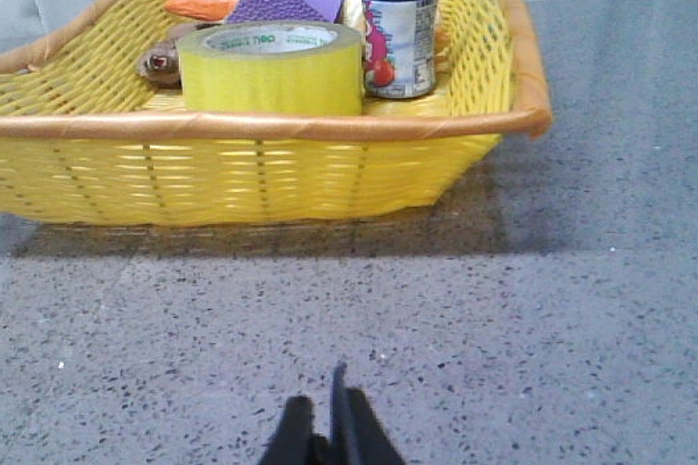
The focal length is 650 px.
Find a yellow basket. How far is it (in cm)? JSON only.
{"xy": [49, 131], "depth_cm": 26.1}
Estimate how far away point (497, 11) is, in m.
0.371
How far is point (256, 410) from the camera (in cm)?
21.0
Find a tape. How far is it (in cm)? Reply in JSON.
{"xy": [288, 65], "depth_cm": 35.2}
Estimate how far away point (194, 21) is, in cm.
54.5
